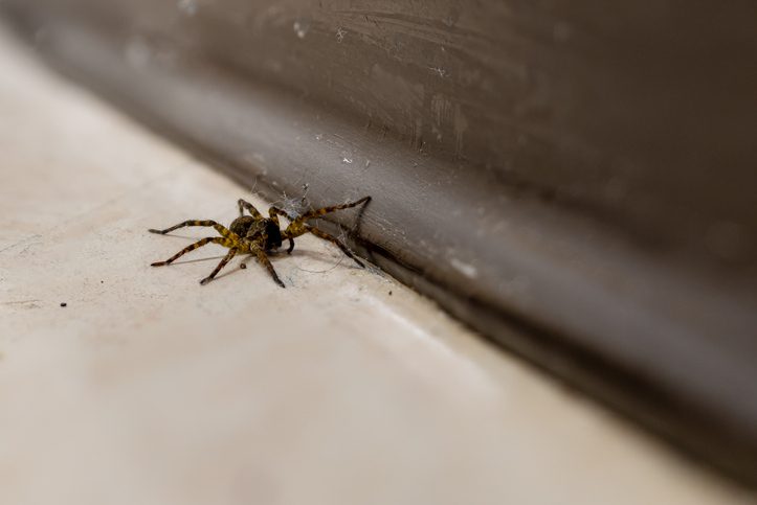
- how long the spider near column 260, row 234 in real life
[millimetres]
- About 37 millimetres
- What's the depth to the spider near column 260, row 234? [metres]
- About 0.164 metres
